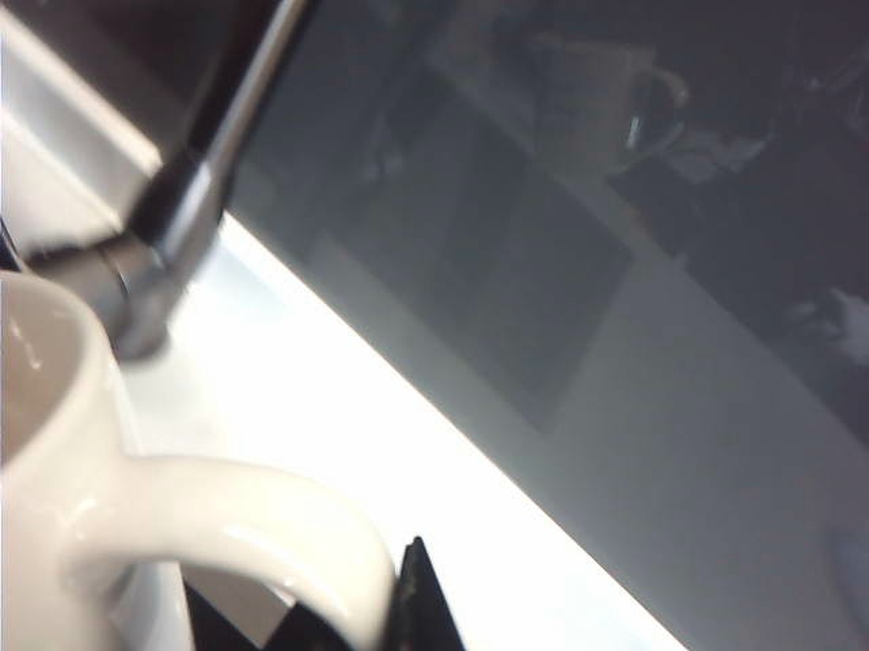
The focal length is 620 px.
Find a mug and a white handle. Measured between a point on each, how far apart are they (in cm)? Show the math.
Mug: pixel (595, 84), depth ≈ 25.0 cm
White handle: pixel (266, 525), depth ≈ 7.7 cm
Gap across the image ≈ 14.8 cm
Depth gap = 25.0 − 7.7 = 17.3 cm
Total distance = √(gap across the image² + depth gap²) = √(14.8² + 17.3²) = 22.8 cm
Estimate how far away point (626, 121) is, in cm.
25.1
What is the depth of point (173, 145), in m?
0.26
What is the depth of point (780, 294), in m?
0.26
